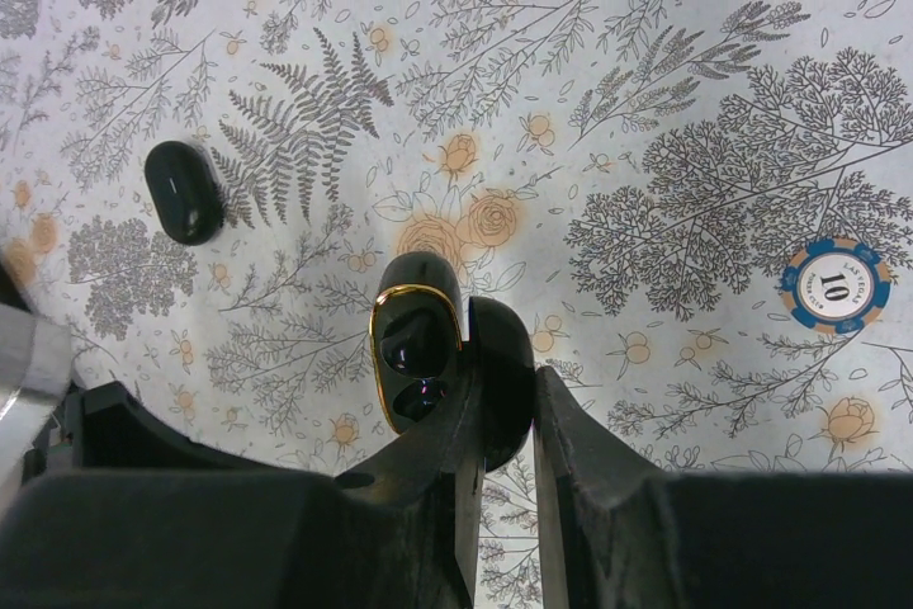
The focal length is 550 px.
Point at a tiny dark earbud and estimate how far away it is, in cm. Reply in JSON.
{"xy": [415, 343], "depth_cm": 13.2}
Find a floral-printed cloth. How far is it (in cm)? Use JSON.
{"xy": [620, 146], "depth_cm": 25.8}
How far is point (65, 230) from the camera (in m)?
0.40
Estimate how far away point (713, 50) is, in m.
0.24
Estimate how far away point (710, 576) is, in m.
0.03
